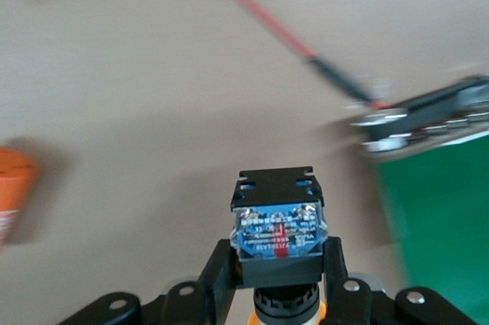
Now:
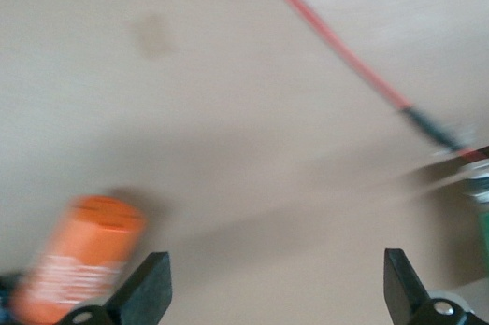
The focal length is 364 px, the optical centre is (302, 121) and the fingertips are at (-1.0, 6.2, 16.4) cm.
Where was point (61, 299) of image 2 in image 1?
out of view
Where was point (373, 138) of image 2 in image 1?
[280, 90]
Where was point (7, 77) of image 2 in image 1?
out of view
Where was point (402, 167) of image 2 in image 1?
[316, 120]
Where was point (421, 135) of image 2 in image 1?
[331, 87]
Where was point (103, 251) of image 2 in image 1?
out of view
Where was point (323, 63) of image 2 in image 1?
[222, 9]
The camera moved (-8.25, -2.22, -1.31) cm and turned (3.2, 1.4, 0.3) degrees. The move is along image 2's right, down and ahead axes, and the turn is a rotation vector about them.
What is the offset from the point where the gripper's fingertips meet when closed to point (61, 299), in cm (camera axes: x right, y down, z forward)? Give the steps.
In image 1: out of view, so can't triangulate
Depth by eye ~ 24.8 cm
Right of the camera ~ -16.6 cm
Down from the camera ~ 12.3 cm
Offset = (right, down, depth) - fingertips = (-16.6, 12.3, 24.8) - (-1.0, 6.2, 16.4) = (-15.6, 6.1, 8.4) cm
Would closing now pinch that exact spot? no
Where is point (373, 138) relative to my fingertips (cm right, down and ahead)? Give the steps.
In image 1: (280, 90)
Lens distortion: small
Corrected for the turn = (280, 90) rotated by (-3.2, -1.4, -0.3) degrees = (271, 111)
Disparity in x = 271 - 373 = -102 px
Pixels from centre = 271 - 302 = -31 px
Depth = (focal length * move right - pixels from centre * move ahead) / disparity = (364 * (-8.25) - (-31) * (-1.31)) / (-102) = (-3003 - 40.61) / (-102) = -3043.61 / (-102) = 29.8 cm
Right of the camera = (x - centre x) * depth / focal length = (373 - 302) * 29.8 / 364 = 5.8 cm
Down from the camera = (y - centre y) * depth / focal length = (138 - 121) * 29.8 / 364 = 1.4 cm
Offset = (right, down, depth) - fingertips = (5.8, 1.4, 29.8) - (-1.0, 6.2, 16.4) = (6.8, -4.8, 13.4) cm
Would closing now pinch that exact spot? no
